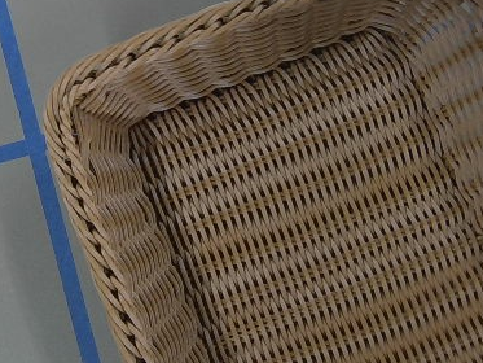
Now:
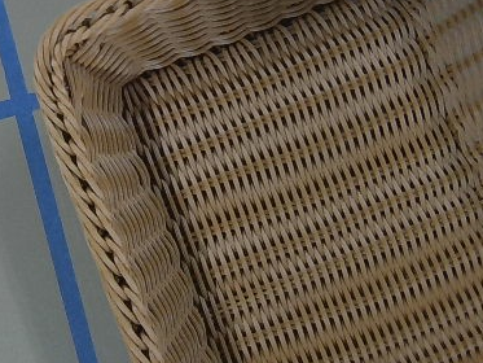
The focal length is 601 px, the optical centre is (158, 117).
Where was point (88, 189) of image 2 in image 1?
[94, 231]
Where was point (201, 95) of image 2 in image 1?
[204, 135]
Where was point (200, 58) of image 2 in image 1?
[202, 101]
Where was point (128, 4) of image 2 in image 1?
[132, 56]
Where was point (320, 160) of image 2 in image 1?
[319, 197]
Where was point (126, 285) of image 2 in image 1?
[129, 321]
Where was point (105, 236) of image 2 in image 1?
[110, 275]
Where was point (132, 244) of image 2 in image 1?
[136, 281]
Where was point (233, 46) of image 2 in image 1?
[234, 88]
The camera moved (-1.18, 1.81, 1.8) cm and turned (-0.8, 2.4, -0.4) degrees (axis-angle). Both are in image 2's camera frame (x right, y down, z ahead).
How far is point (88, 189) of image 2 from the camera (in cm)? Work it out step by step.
In image 1: (94, 231)
Lens distortion: small
With the camera's turn undone = (94, 231) rotated by (0.8, -2.4, 0.4) degrees = (68, 222)
Shift in y = 222 - 189 = 33 px
Pixels from centre = 222 - 117 = 105 px
Depth = (focal length · move down - pixels from centre · move ahead) / shift = (601 · 1.81 - 105 · 1.8) / 33 = (1087.81 - 189) / 33 = 898.81 / 33 = 27.2 cm
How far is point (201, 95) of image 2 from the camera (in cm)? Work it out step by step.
In image 1: (204, 135)
Lens distortion: small
With the camera's turn undone = (204, 135) rotated by (0.8, -2.4, 0.4) degrees = (179, 127)
Shift in y = 127 - 95 = 32 px
Pixels from centre = 127 - 117 = 10 px
Depth = (focal length · move down - pixels from centre · move ahead) / shift = (601 · 1.81 - 10 · 1.8) / 32 = (1087.81 - 18) / 32 = 1069.81 / 32 = 33.4 cm
